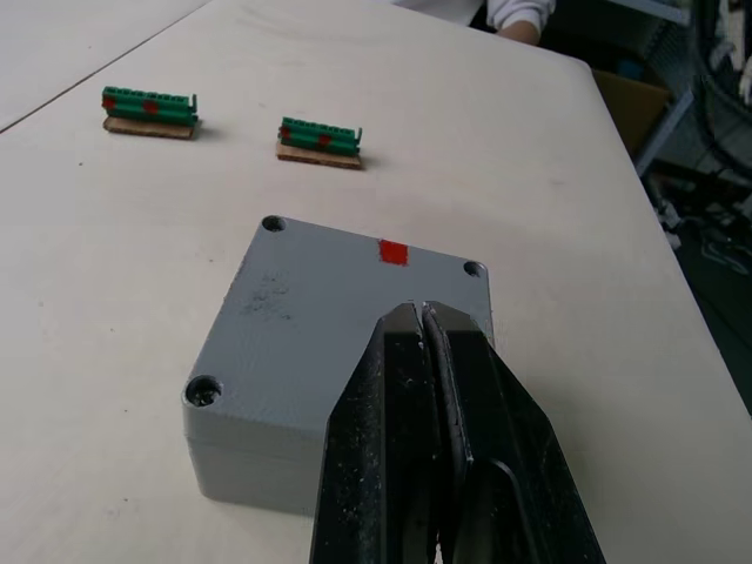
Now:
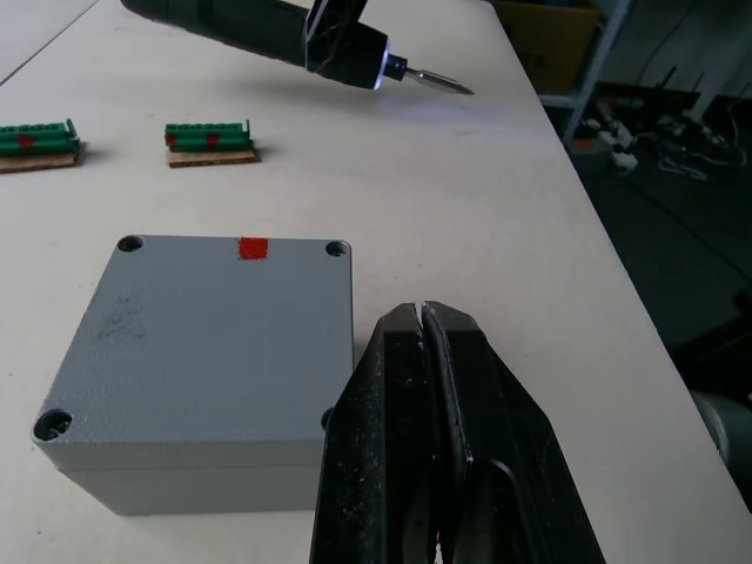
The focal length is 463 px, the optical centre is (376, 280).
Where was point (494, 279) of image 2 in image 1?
[586, 332]
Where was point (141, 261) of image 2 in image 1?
[285, 243]
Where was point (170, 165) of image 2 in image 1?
[279, 156]
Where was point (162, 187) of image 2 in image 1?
[269, 176]
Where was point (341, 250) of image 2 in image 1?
[476, 272]
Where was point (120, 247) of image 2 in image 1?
[264, 225]
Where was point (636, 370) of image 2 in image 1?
[728, 456]
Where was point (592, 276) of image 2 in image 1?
[683, 350]
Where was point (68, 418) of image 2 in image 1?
[218, 388]
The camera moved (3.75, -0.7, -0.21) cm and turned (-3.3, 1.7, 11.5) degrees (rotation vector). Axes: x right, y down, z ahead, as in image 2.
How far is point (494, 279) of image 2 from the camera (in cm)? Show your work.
Same point in image 1: (586, 332)
Lens distortion: small
Corrected for the turn = (586, 332) rotated by (3.3, -1.7, -11.5) degrees = (573, 264)
Parallax in x = 573 − 494 = 79 px
Pixels from centre = 573 − 376 = 197 px
Depth = (focal length × move right − pixels from centre × move ahead) ÷ parallax = (463 × 3.75 − 197 × (-0.21)) ÷ 79 = (1736.25 − (-41.37)) ÷ 79 = 1777.62 ÷ 79 = 22.5 cm
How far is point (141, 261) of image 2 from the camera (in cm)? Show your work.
Same point in image 1: (285, 243)
Lens distortion: small
Corrected for the turn = (285, 243) rotated by (3.3, -1.7, -11.5) degrees = (262, 236)
Parallax in x = 262 − 141 = 121 px
Pixels from centre = 262 − 376 = -114 px
Depth = (focal length × move right − pixels from centre × move ahead) ÷ parallax = (463 × 3.75 − (-114) × (-0.21)) ÷ 121 = (1736.25 − 23.94) ÷ 121 = 1712.31 ÷ 121 = 14.2 cm
